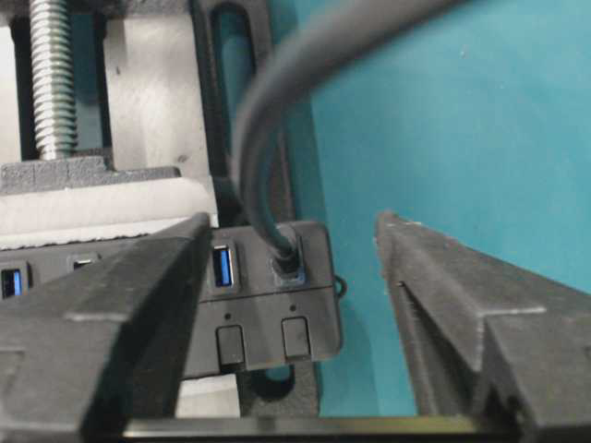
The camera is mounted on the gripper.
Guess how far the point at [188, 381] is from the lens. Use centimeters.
Approximately 18.0cm.
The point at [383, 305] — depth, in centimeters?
The camera is 24.7cm from the point at [383, 305].
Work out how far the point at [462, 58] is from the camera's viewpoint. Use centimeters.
Roughly 26.8cm from the viewpoint.
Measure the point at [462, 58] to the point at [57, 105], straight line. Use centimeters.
Somewhere around 17.2cm.
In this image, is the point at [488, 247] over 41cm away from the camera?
no
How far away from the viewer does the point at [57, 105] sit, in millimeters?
Roughly 202mm from the viewpoint.
